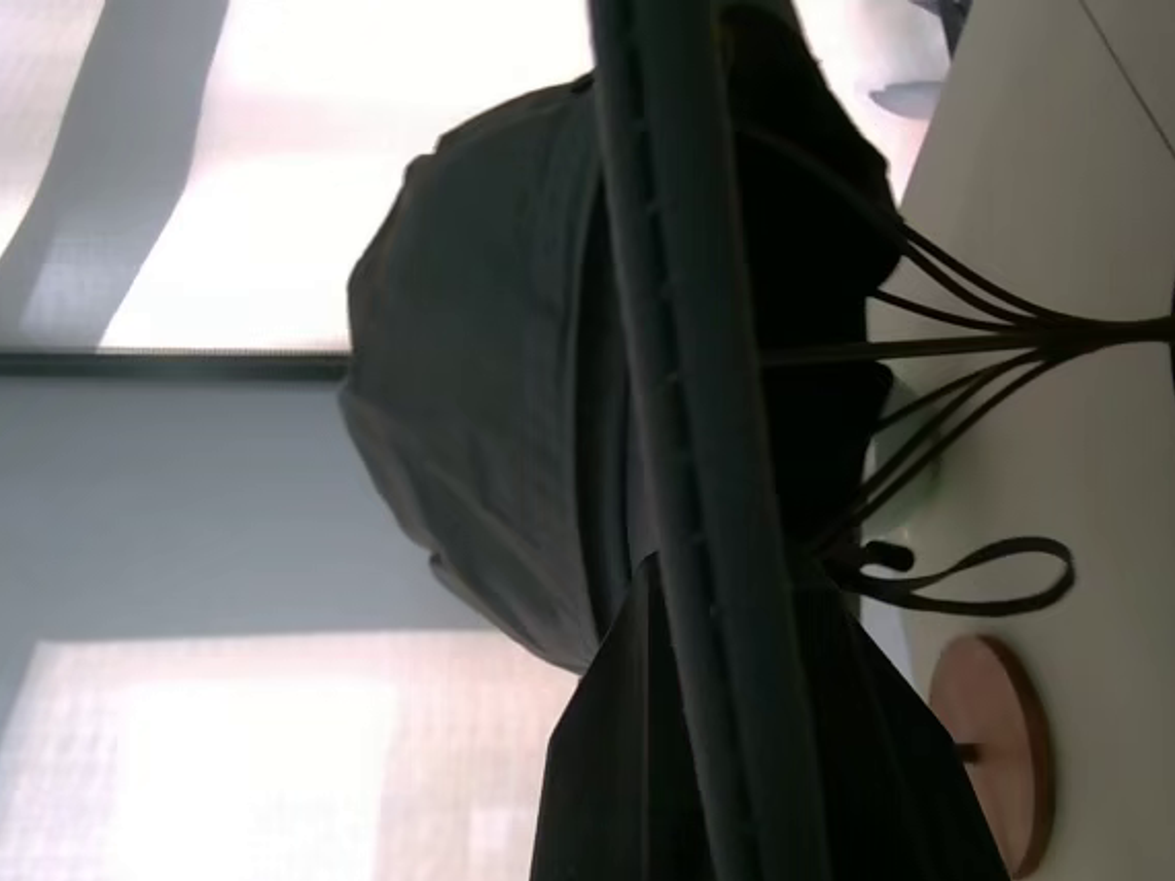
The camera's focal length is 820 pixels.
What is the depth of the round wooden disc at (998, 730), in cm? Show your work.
Real size ≈ 12.7 cm
Opposite edges: (955, 639), (1050, 838)
Size in pixels = √((1050 - 955)² + (838 - 639)²) = 221 px
Distance = focal length × real size / size in pixels = 820 × 12.7 / 221 = 47.1 cm
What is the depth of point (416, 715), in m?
0.770
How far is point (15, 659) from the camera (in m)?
0.762
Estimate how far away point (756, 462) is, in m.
0.059
